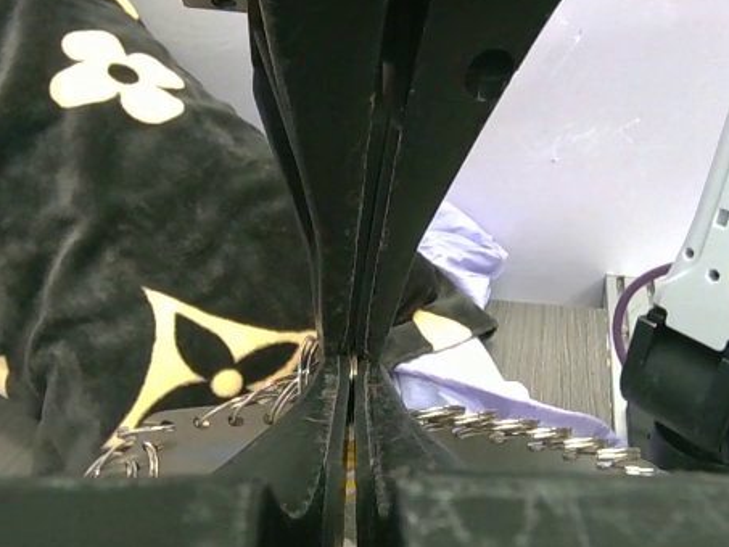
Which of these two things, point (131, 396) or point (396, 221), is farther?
point (131, 396)

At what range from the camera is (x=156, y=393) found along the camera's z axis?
40.2 cm

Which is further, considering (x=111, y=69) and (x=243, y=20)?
(x=243, y=20)

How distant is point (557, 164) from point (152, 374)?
1.504ft

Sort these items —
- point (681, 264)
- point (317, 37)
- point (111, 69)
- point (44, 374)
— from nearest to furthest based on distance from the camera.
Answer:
point (317, 37) < point (681, 264) < point (44, 374) < point (111, 69)

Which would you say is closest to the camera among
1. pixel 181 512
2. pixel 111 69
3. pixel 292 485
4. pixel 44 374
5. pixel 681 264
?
pixel 181 512

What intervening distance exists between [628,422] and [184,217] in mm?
369

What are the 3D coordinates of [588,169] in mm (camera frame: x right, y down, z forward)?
(229, -106, 653)

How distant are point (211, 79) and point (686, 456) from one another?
0.60 metres

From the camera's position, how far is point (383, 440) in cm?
9.3

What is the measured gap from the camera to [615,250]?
68.5 cm

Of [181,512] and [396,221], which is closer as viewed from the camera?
[181,512]

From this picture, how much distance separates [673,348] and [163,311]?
12.31 inches

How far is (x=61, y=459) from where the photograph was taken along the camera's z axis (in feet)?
1.44

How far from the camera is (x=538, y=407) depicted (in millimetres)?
456

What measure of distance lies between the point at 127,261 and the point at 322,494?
1.263 feet

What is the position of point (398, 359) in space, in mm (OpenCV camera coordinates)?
(28, 72, 525)

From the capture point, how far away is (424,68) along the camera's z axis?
0.10m

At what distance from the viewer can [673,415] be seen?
0.35m

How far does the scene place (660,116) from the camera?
24.12 inches

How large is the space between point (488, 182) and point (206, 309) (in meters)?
0.38

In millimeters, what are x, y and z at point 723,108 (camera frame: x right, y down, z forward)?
(335, -154, 596)

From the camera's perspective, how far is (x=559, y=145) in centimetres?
64.9
